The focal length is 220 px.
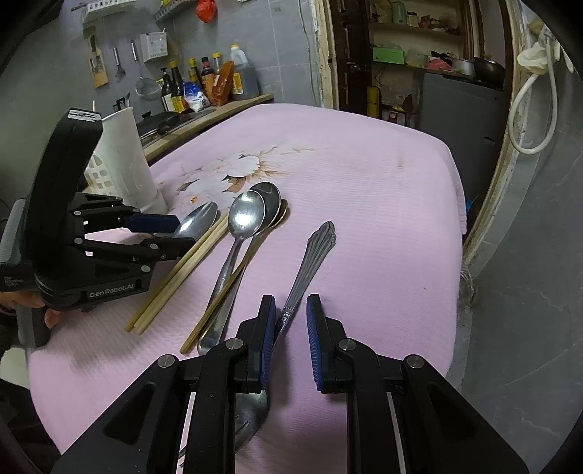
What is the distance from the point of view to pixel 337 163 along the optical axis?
9.81 inches

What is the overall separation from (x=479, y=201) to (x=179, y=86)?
1466 mm

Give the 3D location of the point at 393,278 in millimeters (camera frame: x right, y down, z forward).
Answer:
(68, 23, 133)

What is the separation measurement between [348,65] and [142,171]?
136.4 centimetres

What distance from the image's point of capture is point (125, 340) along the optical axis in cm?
12.2

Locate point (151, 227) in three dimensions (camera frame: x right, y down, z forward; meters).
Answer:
(-0.130, -0.015, 0.183)

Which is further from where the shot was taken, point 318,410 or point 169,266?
point 169,266

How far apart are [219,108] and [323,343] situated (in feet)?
2.831

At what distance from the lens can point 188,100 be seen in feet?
2.352

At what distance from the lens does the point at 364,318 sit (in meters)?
0.119

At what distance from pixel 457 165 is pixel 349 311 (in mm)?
1195

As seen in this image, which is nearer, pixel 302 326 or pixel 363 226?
pixel 302 326

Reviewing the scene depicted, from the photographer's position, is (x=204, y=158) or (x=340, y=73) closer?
(x=204, y=158)

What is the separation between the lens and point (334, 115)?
37.8 cm

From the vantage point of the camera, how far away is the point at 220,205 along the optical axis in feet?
0.740

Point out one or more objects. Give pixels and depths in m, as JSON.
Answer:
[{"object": "strainer", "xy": [148, 85], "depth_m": 0.694}, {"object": "wooden counter", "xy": [204, 120], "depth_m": 0.563}]

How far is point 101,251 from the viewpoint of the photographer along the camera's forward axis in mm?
111

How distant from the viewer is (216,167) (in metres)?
0.285
